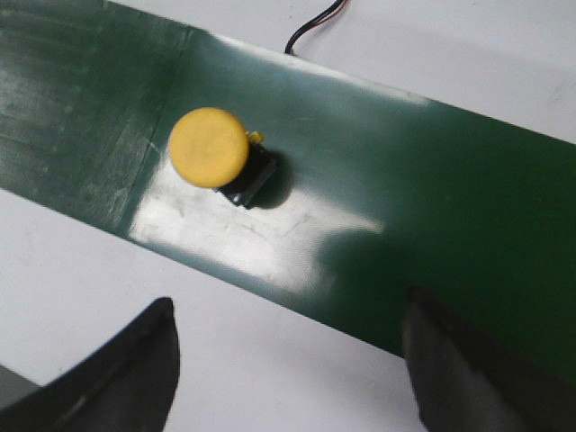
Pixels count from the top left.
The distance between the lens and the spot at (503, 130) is 25.3 centimetres.
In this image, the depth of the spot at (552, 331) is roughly 24.3 centimetres.
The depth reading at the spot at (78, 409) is 6.7 centimetres.
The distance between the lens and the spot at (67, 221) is 36.6 centimetres.
